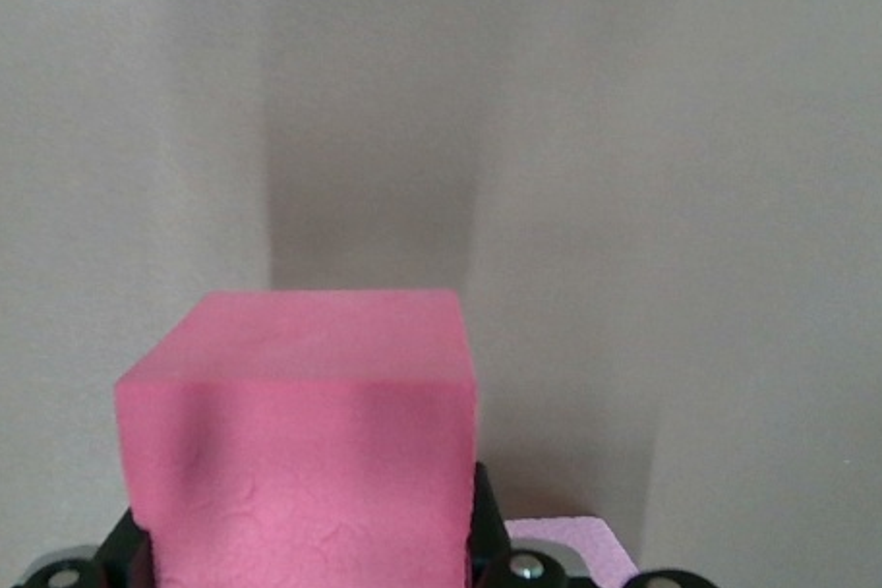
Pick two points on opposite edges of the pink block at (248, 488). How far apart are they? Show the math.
Real span ≈ 5.6 cm
Opposite edges: (128, 488), (470, 488)
Span in pixels = 470 - 128 = 342 px
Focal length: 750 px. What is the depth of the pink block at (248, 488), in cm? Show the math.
Depth = focal length × real span / span in pixels = 750 × 5.6 / 342 = 12.3 cm
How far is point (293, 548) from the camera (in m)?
0.12
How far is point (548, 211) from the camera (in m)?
0.24
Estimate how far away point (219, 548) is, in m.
0.12
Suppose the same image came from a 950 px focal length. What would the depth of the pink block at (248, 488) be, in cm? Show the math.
Depth = focal length × real span / span in pixels = 950 × 5.6 / 342 = 15.6 cm
